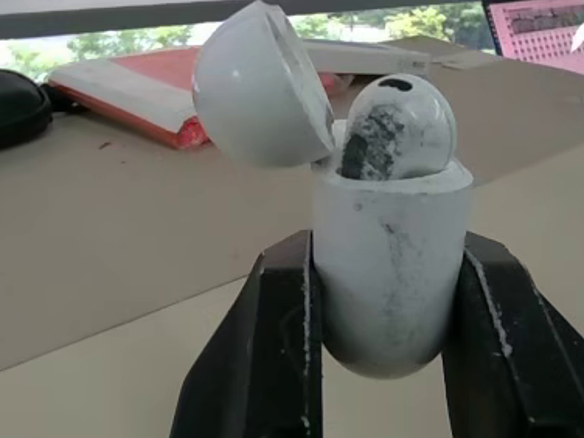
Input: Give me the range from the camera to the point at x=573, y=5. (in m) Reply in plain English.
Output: The z-distance from the camera to the point at x=573, y=5 is 1.076 m.
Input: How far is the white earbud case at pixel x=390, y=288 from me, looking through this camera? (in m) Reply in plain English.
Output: Seen from the camera, the white earbud case at pixel x=390, y=288 lies at a depth of 0.075 m.
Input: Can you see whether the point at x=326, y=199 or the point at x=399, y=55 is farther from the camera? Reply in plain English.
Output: In terms of distance to the camera, between the point at x=326, y=199 and the point at x=399, y=55 the larger belongs to the point at x=399, y=55.
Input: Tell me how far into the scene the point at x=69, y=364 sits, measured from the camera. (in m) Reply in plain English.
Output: The point at x=69, y=364 is at a depth of 0.229 m.
